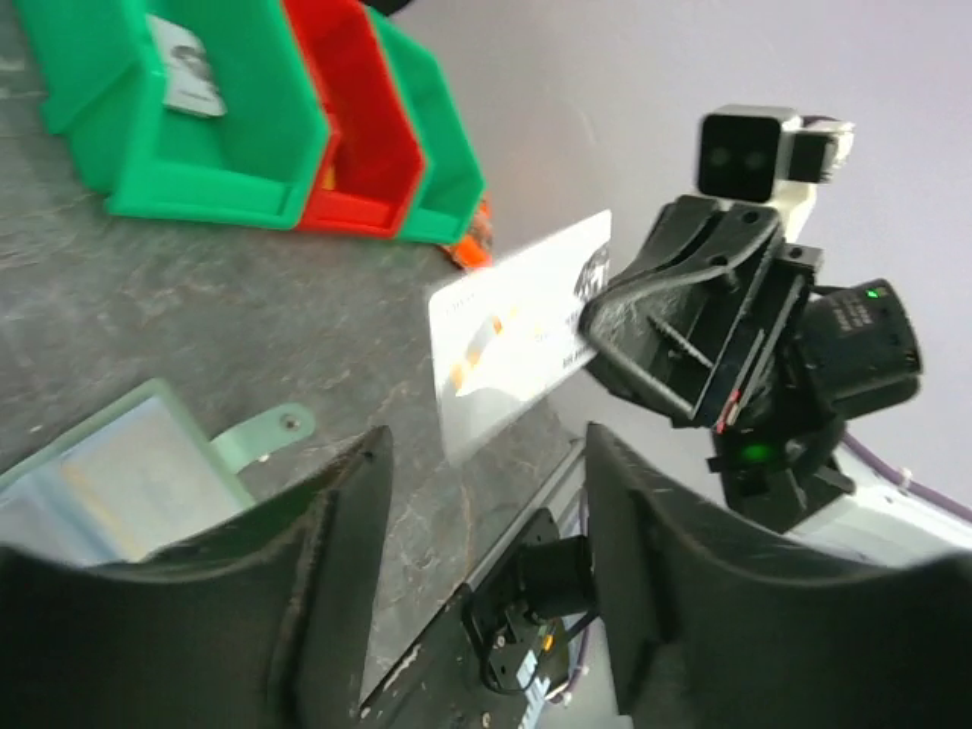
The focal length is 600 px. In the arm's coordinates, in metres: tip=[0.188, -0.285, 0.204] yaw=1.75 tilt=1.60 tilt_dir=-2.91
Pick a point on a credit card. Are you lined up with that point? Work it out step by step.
Credit card: at (509, 336)
Spot straight below the gripper: (57, 608)
Error right in the picture ≈ 0.004 m
Error up in the picture ≈ 0.040 m
Picture right, in the arm's axes = (cos(yaw), sin(yaw)) = (cos(1.75), sin(1.75)) = (-0.178, 0.984)
Picture up, in the arm's axes = (-sin(yaw), cos(yaw)) = (-0.984, -0.178)
Move = error right * picture right + error up * picture up = 0.004 * (-0.178, 0.984) + 0.040 * (-0.984, -0.178) = (-0.040, -0.003) m
Goal = tip + move = (0.188, -0.285) + (-0.040, -0.003) = (0.148, -0.288) m
Distance to move = sqrt((-0.040)^2 + (-0.003)^2) = 0.040 m
Lined up (within 0.02 m)? 0.040 >= 0.02, so no
